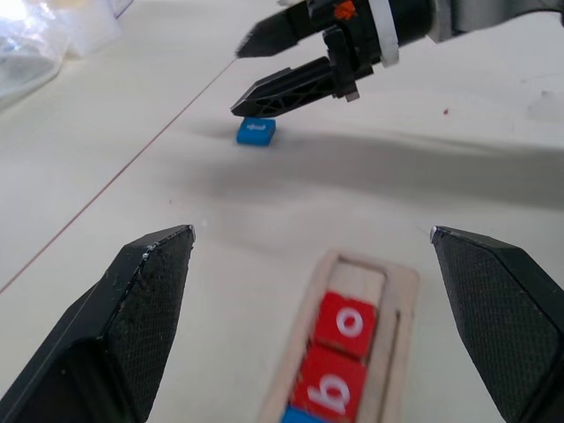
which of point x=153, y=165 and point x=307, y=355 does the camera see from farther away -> point x=153, y=165
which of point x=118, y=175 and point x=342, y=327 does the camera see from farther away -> point x=118, y=175
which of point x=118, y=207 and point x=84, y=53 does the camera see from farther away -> point x=84, y=53
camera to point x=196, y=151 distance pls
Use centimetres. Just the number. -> 31.0
